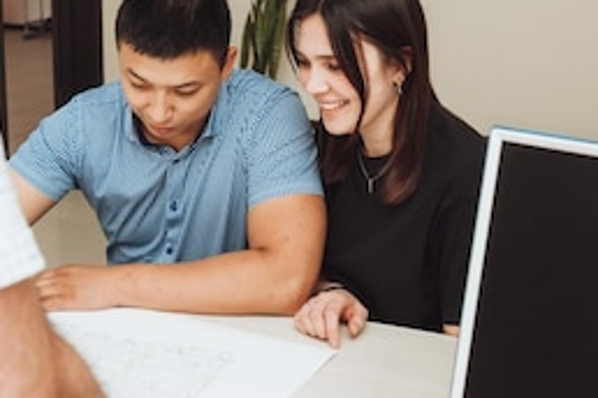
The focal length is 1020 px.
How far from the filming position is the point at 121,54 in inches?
76.3

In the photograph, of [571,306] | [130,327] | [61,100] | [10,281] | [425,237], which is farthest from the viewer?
[61,100]

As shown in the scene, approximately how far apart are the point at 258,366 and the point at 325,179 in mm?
594

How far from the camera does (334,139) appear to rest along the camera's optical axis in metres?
2.01

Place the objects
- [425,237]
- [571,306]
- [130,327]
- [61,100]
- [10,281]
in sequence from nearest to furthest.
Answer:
[10,281] < [571,306] < [130,327] < [425,237] < [61,100]

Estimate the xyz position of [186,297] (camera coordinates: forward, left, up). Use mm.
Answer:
(1698, 187, -163)

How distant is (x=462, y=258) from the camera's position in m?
1.90

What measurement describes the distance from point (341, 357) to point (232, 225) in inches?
22.5

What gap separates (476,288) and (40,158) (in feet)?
3.97

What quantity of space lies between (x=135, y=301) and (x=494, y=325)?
0.81 meters

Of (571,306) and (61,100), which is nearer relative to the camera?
(571,306)

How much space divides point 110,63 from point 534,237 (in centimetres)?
407

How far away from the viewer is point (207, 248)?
206 cm

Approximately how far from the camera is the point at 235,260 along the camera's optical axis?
5.73ft

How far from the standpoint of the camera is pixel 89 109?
6.74ft

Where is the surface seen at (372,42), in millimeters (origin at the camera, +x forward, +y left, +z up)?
(1885, -132, 287)

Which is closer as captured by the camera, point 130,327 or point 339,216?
point 130,327

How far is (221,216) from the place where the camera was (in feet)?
6.66

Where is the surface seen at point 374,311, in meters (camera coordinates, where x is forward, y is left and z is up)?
(1.99, -0.14, -0.21)

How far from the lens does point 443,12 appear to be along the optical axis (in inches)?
199

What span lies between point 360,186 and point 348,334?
0.43 metres

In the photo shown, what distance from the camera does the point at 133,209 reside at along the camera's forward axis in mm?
2050

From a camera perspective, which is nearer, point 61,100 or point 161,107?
point 161,107
